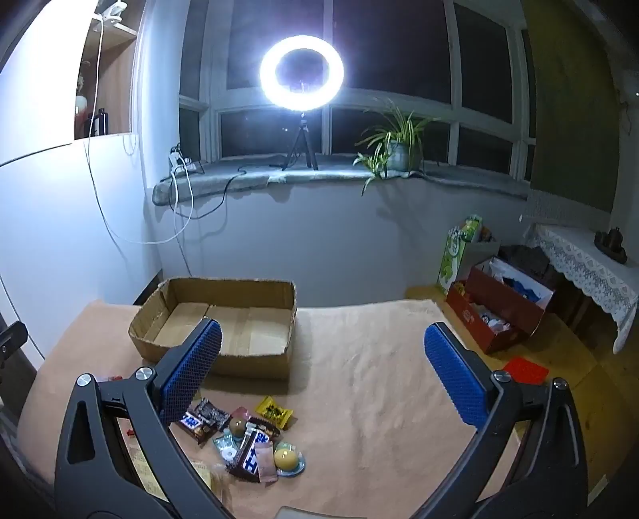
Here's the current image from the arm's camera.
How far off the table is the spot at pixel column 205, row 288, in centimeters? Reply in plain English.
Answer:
Relative to the table, the height of the spot at pixel column 205, row 288 is 4.6 cm.
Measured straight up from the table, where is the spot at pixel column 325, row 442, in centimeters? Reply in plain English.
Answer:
The spot at pixel column 325, row 442 is 0.0 cm above the table.
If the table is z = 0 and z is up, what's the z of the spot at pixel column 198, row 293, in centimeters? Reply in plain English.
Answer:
Measured up from the table, the spot at pixel column 198, row 293 is at 3.4 cm.
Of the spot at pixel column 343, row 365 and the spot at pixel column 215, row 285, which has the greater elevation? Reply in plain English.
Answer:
Of the spot at pixel column 343, row 365 and the spot at pixel column 215, row 285, the spot at pixel column 215, row 285 is higher.
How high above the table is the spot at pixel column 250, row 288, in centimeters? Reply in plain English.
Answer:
Measured up from the table, the spot at pixel column 250, row 288 is at 4.9 cm.
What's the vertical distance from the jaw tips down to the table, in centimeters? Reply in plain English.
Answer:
To bring its tips level with the table, the hand must descend 20.6 cm.
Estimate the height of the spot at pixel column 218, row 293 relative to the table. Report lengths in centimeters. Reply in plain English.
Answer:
Relative to the table, the height of the spot at pixel column 218, row 293 is 3.6 cm.
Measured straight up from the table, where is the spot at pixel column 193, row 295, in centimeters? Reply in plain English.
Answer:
Relative to the table, the height of the spot at pixel column 193, row 295 is 2.8 cm.
